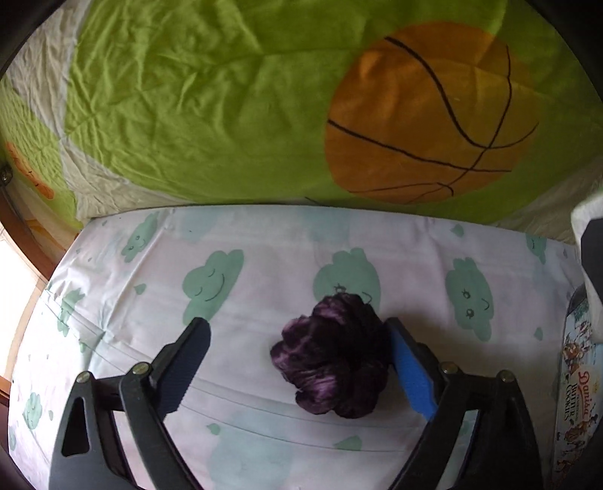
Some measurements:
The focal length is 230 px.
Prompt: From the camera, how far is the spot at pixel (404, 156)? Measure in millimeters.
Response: 118

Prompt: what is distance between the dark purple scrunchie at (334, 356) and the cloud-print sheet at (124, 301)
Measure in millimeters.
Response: 177

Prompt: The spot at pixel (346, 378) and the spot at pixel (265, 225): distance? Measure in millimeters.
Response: 139

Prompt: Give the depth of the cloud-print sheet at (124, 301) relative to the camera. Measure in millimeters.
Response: 156

